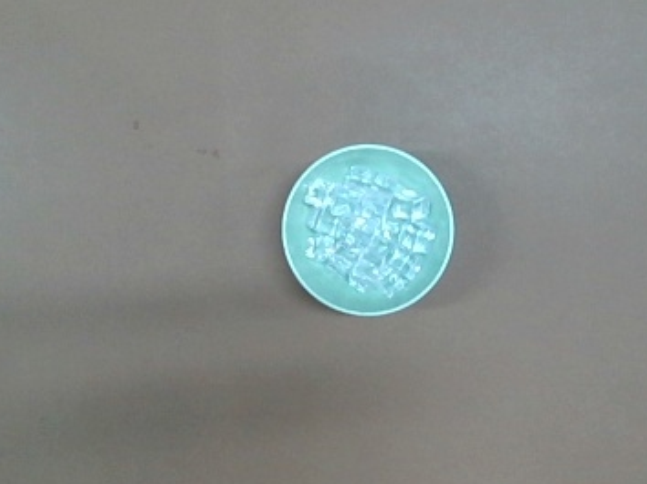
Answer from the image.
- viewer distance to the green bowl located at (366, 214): 583 mm
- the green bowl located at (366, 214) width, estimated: 137 mm
